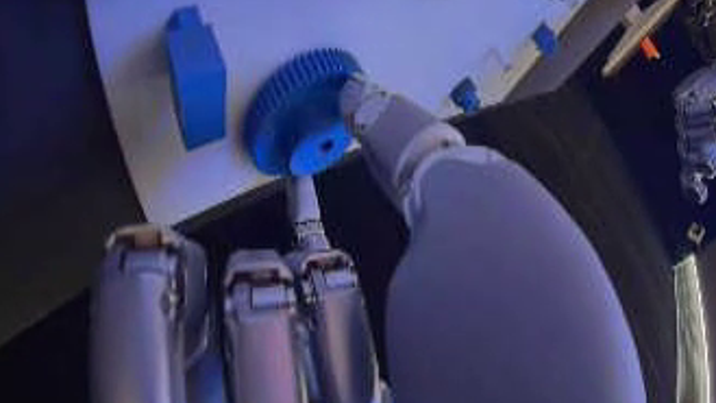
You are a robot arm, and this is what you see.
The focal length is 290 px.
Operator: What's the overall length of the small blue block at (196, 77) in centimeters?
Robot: 3 cm
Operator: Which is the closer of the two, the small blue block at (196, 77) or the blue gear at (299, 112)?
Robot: the small blue block
